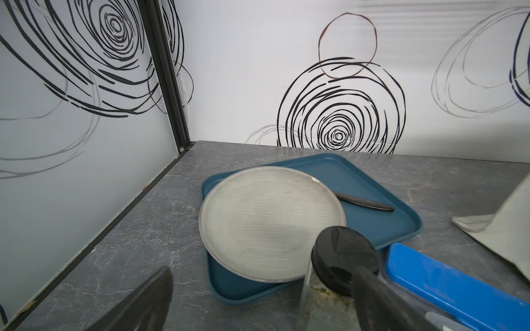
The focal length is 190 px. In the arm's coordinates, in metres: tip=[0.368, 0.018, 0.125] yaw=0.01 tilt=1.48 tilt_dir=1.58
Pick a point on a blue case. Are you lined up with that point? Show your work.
Blue case: at (481, 306)
Where the gripper would land if lowered straight down: below the picture
Error right in the picture ≈ 0.216 m
Error up in the picture ≈ 0.033 m
Picture right, in the arm's axes = (cos(yaw), sin(yaw)) = (cos(0.01), sin(0.01)) = (1.000, 0.010)
Picture up, in the arm's axes = (-sin(yaw), cos(yaw)) = (-0.010, 1.000)
Move = error right × picture right + error up × picture up = 0.216 × (1.000, 0.010) + 0.033 × (-0.010, 1.000) = (0.216, 0.035) m
Target = tip + move = (0.368, 0.018) + (0.216, 0.035) = (0.584, 0.053) m
Distance to move = √(0.216² + 0.035²) = 0.219 m
Lined up (within 0.02 m)? 0.219 ≥ 0.02, so no
